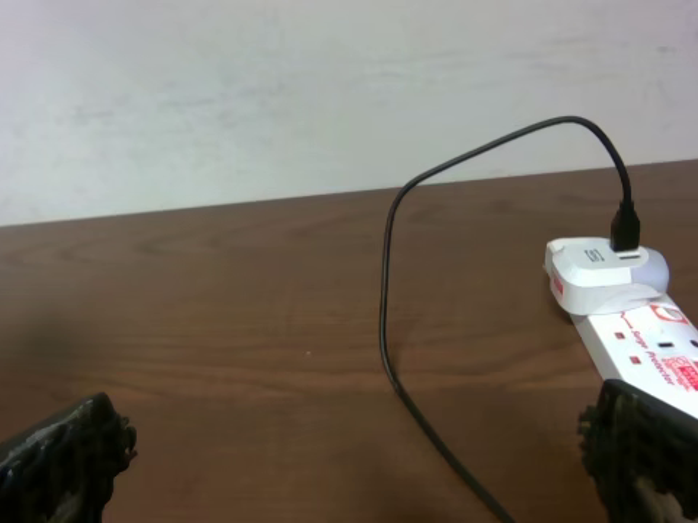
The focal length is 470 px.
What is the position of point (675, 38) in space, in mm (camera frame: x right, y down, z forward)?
(355, -242, 509)

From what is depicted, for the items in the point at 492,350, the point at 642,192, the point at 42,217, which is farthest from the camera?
the point at 42,217

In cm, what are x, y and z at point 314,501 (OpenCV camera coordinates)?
(-1.9, 13.2, 25.9)

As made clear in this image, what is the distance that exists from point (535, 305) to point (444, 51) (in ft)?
1.047

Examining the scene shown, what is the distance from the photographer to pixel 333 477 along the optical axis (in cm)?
27.0

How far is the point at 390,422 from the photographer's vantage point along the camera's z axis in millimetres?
297

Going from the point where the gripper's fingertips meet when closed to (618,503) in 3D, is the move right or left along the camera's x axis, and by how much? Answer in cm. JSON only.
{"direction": "right", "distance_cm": 5.2}

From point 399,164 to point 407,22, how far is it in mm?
165

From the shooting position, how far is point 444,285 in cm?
41.2

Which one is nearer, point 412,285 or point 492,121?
point 412,285

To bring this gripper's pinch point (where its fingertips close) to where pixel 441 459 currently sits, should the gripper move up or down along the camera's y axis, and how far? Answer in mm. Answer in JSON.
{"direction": "down", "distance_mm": 79}

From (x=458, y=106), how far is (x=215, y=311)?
1.204 ft

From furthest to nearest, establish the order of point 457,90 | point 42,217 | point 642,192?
point 42,217
point 457,90
point 642,192

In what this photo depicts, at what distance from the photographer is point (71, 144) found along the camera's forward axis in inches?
24.28

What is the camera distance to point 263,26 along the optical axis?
0.529 m

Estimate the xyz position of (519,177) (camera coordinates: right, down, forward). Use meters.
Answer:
(0.209, -0.102, 0.577)

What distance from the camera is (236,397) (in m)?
0.335

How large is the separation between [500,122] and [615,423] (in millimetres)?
536

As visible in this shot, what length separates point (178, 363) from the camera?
0.376 metres

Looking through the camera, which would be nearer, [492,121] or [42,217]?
[492,121]

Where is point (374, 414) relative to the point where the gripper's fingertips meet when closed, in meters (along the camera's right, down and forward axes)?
(0.018, 0.064, 0.209)

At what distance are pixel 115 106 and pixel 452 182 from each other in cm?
43.6

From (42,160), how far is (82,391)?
415 millimetres

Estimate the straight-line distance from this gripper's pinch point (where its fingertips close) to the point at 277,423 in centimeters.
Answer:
23.2

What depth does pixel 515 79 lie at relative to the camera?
542 mm

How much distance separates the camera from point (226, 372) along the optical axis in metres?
0.359

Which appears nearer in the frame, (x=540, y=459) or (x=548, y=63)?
(x=540, y=459)
